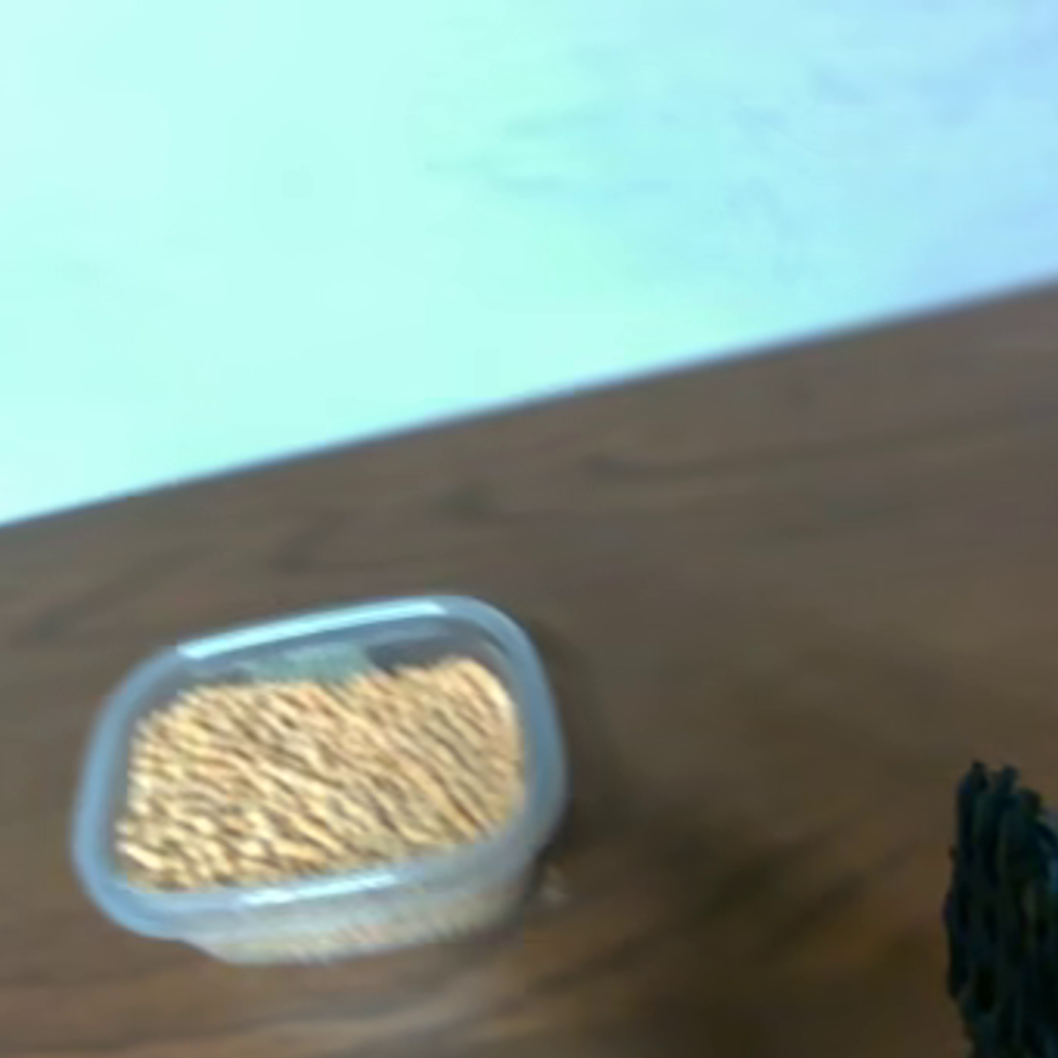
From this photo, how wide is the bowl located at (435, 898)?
16.2 centimetres
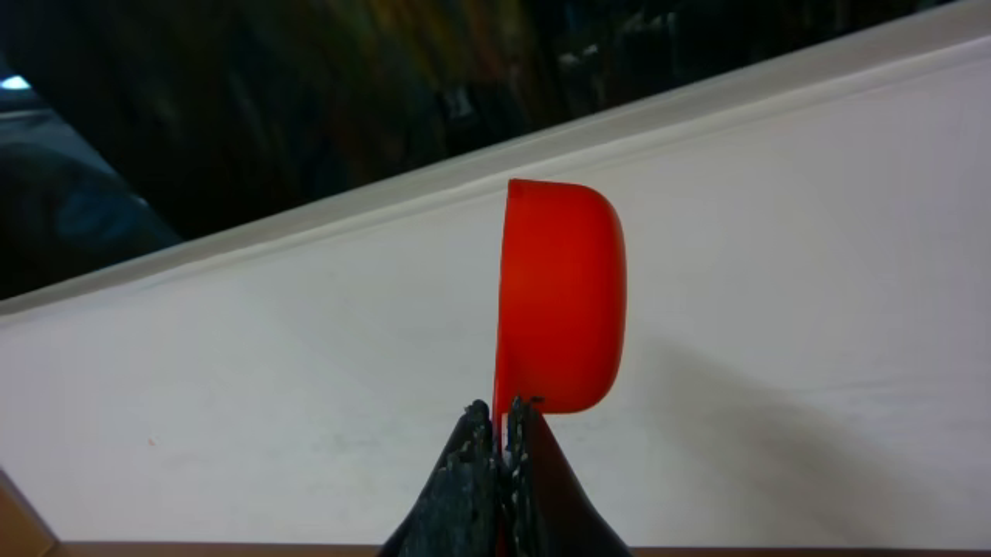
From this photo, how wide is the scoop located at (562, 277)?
2.7 centimetres
